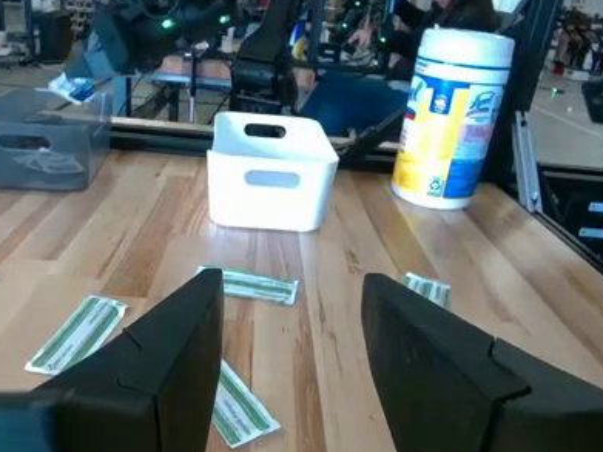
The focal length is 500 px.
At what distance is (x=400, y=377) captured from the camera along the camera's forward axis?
8.9 centimetres

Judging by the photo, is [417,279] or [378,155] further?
[378,155]

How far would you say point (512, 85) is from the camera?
747 mm

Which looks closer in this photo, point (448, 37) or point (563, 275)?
point (563, 275)

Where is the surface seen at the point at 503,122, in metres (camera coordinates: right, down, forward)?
(0.297, -0.154, 0.762)

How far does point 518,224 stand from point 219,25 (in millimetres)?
436

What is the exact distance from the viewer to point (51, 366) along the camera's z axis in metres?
0.317

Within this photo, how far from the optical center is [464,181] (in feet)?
2.143

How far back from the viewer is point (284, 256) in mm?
494

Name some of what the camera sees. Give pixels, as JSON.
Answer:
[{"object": "small pale-blue sachet", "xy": [73, 87]}]

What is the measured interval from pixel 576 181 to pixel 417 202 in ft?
1.002

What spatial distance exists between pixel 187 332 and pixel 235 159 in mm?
438

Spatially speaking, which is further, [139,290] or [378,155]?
[378,155]

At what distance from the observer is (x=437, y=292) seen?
47.1cm

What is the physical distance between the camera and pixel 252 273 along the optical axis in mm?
458

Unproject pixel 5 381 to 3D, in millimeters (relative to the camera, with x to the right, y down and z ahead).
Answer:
(-186, 98, 299)

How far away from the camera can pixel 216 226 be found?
0.542 m

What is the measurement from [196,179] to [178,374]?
614 mm
